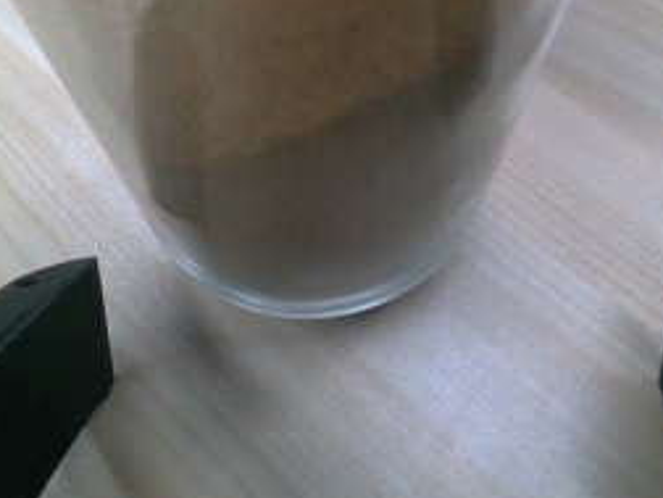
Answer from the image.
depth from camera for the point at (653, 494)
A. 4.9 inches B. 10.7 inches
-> A
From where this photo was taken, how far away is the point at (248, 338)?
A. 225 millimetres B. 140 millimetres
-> B
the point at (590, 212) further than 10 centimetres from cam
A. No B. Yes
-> B
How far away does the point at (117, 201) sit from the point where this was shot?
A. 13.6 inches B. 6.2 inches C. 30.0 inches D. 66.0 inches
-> B
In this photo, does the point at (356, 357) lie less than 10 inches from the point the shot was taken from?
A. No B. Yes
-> B
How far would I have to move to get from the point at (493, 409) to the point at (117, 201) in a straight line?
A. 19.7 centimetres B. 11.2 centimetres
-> B
